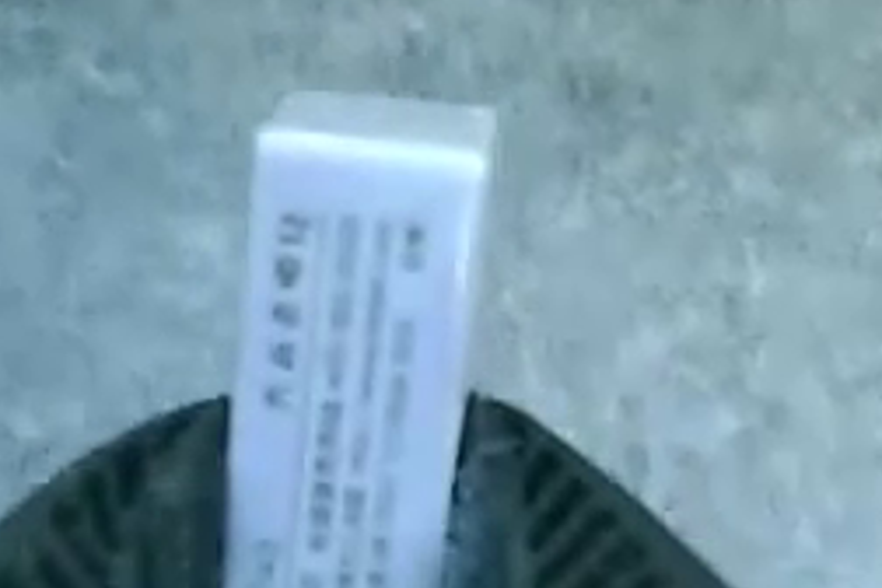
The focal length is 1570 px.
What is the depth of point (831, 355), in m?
0.19
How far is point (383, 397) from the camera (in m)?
0.12
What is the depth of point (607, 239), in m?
0.19
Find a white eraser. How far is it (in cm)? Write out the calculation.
Position in the image: (344, 428)
Edge pixels: (227, 505), (447, 529)
Apparent span = √((447 − 227)² + (529 − 505)²) = 221 px
Real span ≈ 1.6 cm
Distance = focal length × real span / apparent span = 1570 × 1.6 / 221 = 11.4 cm
